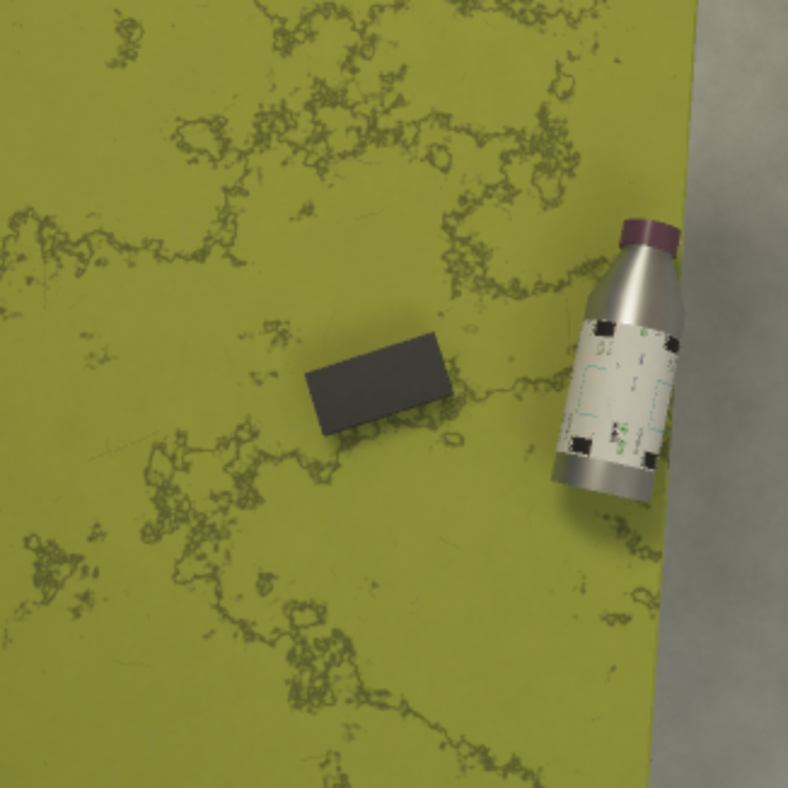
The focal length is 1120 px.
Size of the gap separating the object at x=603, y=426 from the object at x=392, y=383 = 5.8 cm
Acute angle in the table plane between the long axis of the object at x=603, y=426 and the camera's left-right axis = 77°
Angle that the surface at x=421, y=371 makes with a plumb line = 90°
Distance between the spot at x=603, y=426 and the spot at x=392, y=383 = 11.2 cm
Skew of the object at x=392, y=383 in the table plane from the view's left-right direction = 18°
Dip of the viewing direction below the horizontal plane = 84°
